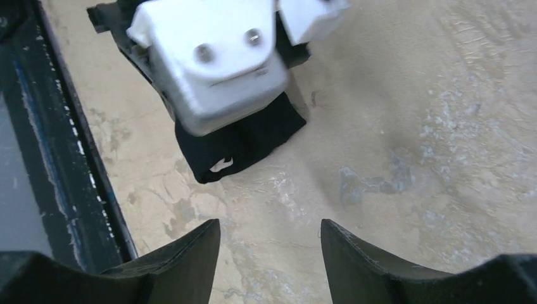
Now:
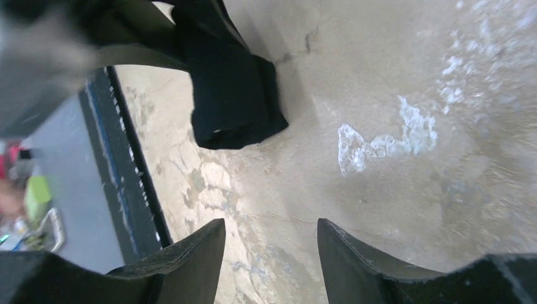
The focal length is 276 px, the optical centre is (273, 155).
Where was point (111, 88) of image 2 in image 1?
[65, 107]
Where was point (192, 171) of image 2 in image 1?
[179, 201]
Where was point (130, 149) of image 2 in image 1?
[91, 176]
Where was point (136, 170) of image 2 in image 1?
[98, 198]
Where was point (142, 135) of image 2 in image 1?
[110, 161]
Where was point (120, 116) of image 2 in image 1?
[78, 139]
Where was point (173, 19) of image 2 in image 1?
hidden
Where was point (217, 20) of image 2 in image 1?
moved
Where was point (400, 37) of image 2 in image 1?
[390, 107]
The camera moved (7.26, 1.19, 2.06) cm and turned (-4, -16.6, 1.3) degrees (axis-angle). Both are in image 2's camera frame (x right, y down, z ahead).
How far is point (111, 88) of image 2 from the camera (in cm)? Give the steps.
In image 1: (65, 107)
Lens distortion: small
With the camera's turn undone = (65, 107) rotated by (4, 16.6, -1.3) degrees = (168, 99)
Parallax in x = 168 − 111 = 57 px
Pixels from centre = 168 − 273 = -105 px
Depth = (focal length × move right − pixels from centre × move ahead) ÷ parallax = (276 × 7.26 − (-105) × 2.06) ÷ 57 = (2003.76 − (-216.3)) ÷ 57 = 2220.06 ÷ 57 = 38.9 cm
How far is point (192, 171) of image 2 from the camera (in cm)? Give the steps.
In image 1: (179, 201)
Lens distortion: small
With the camera's turn undone = (179, 201) rotated by (4, 16.6, -1.3) degrees = (264, 181)
Parallax in x = 264 − 192 = 72 px
Pixels from centre = 264 − 273 = -9 px
Depth = (focal length × move right − pixels from centre × move ahead) ÷ parallax = (276 × 7.26 − (-9) × 2.06) ÷ 72 = (2003.76 − (-18.54)) ÷ 72 = 2022.3 ÷ 72 = 28.1 cm
